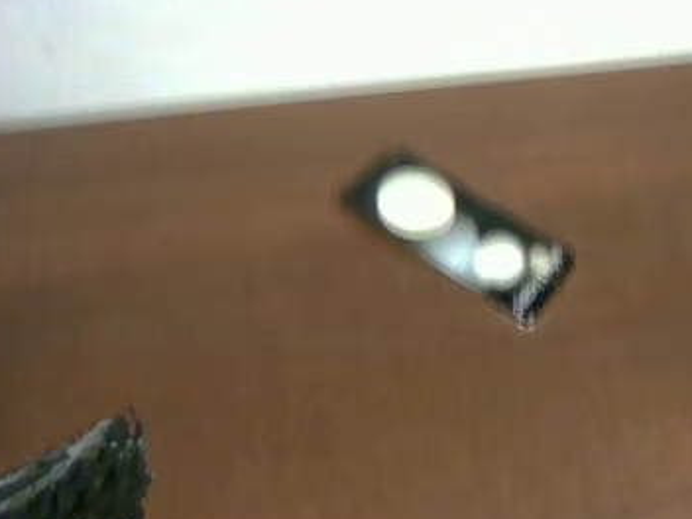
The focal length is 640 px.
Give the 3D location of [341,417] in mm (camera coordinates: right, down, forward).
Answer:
(-1, 91, 375)

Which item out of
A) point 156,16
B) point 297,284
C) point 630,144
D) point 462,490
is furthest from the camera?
point 630,144

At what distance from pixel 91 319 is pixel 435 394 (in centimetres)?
21.5

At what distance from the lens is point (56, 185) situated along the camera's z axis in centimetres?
48.6

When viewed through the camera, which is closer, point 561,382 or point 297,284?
point 561,382

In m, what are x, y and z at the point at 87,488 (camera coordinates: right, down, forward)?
(-0.032, 0.029, 0.088)

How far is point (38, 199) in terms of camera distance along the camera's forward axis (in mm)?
479

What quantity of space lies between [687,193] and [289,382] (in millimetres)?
333

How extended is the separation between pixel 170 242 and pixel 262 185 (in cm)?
7.6

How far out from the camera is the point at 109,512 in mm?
93

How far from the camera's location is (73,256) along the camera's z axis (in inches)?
17.71

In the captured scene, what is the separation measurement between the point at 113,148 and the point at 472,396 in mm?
324

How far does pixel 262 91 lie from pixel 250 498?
31.7 cm

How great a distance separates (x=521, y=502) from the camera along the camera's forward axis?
341mm

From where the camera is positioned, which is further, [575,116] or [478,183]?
[575,116]

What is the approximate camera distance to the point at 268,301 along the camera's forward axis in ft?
1.389

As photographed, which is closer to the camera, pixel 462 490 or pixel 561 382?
pixel 462 490

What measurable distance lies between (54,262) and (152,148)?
11.1cm

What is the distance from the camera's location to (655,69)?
556 millimetres

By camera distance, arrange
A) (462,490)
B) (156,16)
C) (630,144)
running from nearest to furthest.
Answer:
(462,490)
(156,16)
(630,144)

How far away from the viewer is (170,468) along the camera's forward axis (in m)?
0.364

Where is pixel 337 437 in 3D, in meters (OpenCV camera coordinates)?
(-0.003, 0.100, 0.369)

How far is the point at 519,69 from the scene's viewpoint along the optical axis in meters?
0.549
